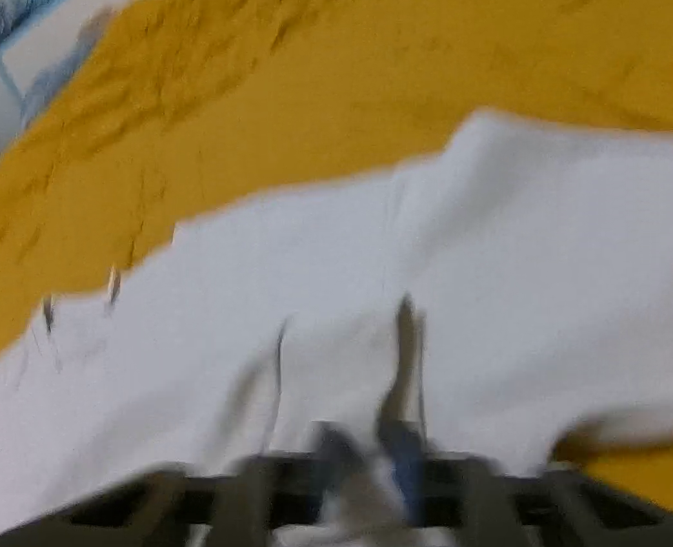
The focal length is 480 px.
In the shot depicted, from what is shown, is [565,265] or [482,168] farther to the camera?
[482,168]

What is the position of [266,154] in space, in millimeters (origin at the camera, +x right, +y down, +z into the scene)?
(-60, -102, 402)

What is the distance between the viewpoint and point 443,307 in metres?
0.176

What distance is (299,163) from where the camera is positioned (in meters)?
0.360

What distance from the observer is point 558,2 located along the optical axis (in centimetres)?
41.4

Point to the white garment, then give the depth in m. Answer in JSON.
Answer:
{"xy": [565, 272], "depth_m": 0.172}

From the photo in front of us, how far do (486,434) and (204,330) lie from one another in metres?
0.154

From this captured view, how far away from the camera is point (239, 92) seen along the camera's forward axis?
601 millimetres

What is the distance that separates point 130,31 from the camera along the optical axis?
1.141 metres

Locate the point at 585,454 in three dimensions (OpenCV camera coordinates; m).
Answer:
(0.074, 0.053, 0.123)

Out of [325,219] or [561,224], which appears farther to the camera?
[325,219]

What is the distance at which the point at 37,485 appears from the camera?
240mm

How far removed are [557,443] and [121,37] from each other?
141.8 centimetres

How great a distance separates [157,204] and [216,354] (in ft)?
0.949

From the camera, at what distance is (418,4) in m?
0.584

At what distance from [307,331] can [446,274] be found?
61mm

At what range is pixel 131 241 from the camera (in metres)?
0.426

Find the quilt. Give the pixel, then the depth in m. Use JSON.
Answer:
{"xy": [436, 46], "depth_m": 0.422}

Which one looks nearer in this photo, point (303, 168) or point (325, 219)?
point (325, 219)
